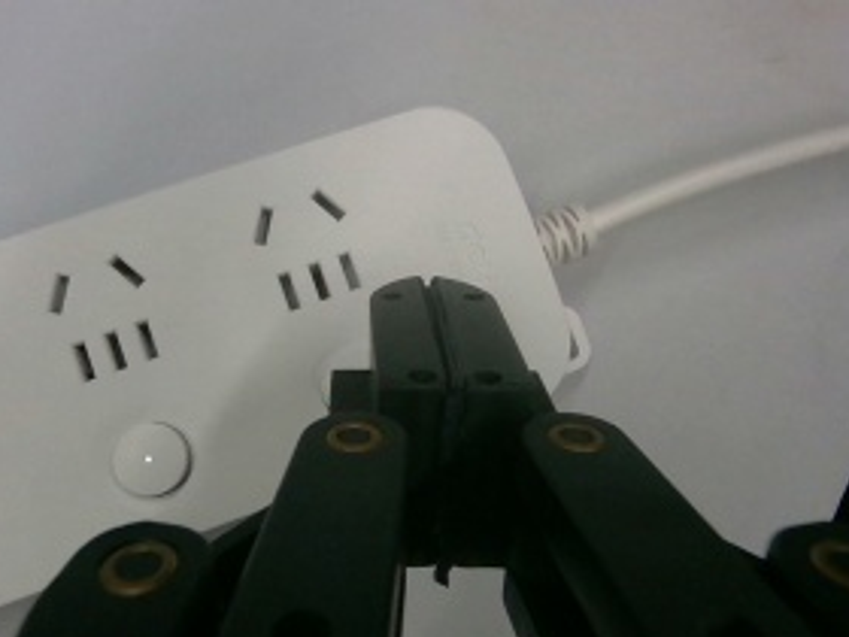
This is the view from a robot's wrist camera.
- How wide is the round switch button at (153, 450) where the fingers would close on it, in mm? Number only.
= 15
